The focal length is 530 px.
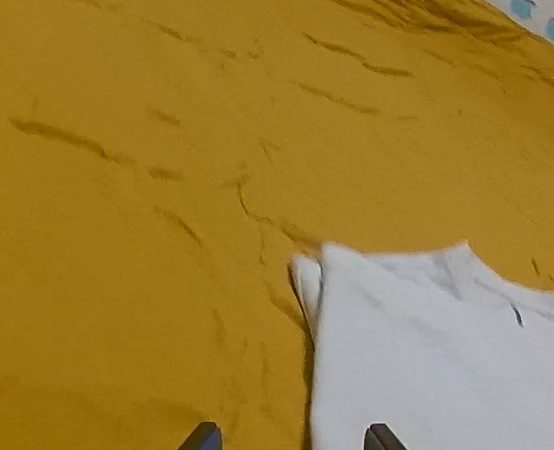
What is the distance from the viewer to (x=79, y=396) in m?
0.216

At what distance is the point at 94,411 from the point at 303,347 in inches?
5.33

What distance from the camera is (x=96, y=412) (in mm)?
213

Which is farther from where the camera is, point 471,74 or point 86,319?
point 471,74

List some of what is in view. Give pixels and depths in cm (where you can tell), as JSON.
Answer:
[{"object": "white shirt", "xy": [482, 403]}, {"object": "yellow bedspread", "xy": [33, 212], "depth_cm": 29.4}]

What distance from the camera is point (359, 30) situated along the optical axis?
41.50 inches

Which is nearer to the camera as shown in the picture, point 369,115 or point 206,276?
point 206,276

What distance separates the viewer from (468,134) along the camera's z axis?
0.812m

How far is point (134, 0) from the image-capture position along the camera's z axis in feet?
2.068

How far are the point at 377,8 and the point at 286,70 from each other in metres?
0.767

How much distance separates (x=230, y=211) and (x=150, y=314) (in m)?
0.126

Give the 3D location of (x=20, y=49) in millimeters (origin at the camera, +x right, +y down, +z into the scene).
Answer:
(-233, -169, 426)

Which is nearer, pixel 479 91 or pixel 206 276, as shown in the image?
pixel 206 276

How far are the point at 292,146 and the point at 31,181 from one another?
0.258 m

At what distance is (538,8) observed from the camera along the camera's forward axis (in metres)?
1.773

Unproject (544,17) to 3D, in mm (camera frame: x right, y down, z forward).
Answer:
(1035, -868, 1793)

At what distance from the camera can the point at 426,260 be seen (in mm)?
418

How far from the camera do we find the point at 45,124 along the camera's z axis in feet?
1.190
